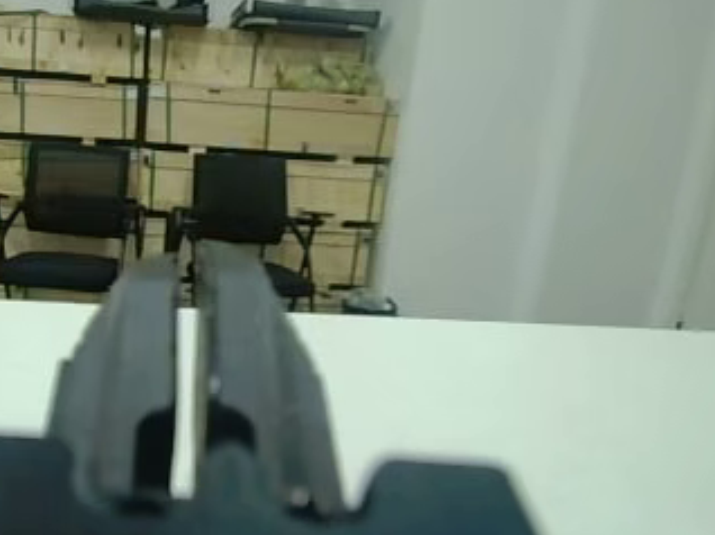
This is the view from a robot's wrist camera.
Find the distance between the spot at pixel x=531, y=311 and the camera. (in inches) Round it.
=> 137in
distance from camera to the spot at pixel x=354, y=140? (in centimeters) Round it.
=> 330cm
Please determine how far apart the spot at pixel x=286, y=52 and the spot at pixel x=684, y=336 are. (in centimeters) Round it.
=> 280cm
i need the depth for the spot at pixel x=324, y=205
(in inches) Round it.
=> 130in
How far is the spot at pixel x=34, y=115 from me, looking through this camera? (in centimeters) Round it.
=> 298cm
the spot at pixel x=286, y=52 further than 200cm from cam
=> yes
